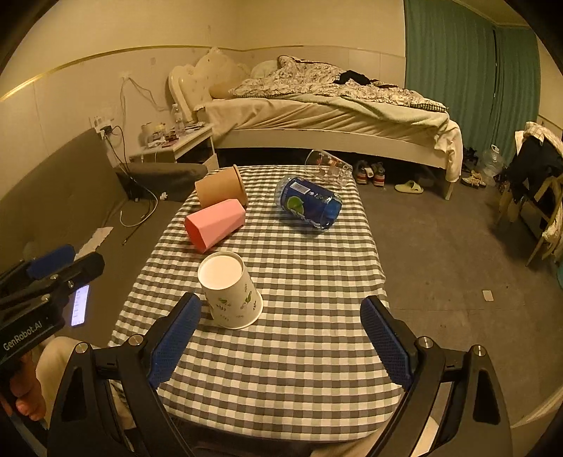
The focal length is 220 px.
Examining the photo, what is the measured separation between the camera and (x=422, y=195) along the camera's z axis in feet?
4.480

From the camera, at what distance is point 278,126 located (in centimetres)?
132.5

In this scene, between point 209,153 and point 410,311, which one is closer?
point 410,311

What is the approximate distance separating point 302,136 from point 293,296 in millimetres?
1281

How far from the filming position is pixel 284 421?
6.48 inches

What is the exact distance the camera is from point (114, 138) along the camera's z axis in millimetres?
870

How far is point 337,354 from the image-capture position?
0.724ft

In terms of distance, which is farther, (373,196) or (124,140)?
(373,196)

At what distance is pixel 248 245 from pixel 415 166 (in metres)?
1.812

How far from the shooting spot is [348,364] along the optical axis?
0.210 m

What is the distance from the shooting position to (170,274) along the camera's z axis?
12.59 inches

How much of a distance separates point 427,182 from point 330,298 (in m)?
1.687

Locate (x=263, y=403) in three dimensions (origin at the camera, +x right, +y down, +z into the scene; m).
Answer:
(-0.019, 0.179, 0.182)

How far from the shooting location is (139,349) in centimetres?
6.1

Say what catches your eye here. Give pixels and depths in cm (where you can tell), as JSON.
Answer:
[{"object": "clear glass", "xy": [327, 167]}, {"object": "pink cup", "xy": [215, 223], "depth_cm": 33.2}, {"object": "blue packet", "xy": [310, 202], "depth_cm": 35.1}, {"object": "brown paper cup", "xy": [220, 186], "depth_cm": 38.3}, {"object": "checked tablecloth", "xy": [299, 281], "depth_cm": 30.3}, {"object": "white paper cup", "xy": [231, 292], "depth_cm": 21.4}]

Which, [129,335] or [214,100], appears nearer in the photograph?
[129,335]

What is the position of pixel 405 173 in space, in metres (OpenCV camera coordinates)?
(1.007, -0.504, 1.496)

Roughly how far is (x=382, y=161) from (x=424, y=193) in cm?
41.6
